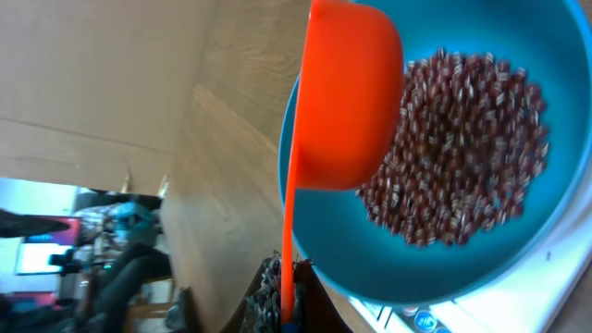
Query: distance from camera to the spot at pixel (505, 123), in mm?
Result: 149 millimeters.
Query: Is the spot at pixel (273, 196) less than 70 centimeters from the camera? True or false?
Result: True.
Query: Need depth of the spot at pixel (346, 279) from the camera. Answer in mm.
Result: 154 millimeters.
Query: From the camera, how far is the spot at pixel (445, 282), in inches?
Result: 5.0 inches.
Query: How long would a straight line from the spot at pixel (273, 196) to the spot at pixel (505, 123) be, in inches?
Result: 11.7 inches.
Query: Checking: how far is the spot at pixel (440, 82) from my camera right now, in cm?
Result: 17.9 centimeters.
